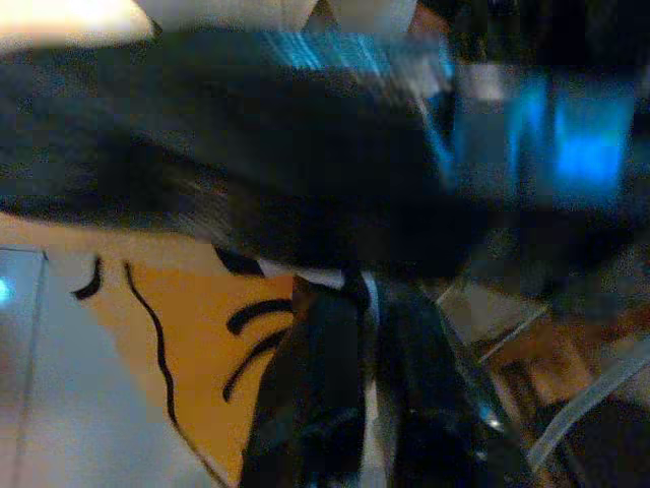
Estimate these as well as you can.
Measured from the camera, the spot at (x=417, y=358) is 6.6 centimetres away.
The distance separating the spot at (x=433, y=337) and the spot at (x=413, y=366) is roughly 0.7 centimetres.
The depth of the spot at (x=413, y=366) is 6.6 centimetres.
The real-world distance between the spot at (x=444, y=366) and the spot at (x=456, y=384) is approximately 0.3 centimetres.
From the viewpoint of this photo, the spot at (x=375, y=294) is 7.9 centimetres away.
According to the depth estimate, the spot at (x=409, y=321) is 7.1 centimetres from the camera.
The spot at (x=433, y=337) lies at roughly 6.9 centimetres from the camera.
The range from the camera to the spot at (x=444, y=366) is 6.6 centimetres.
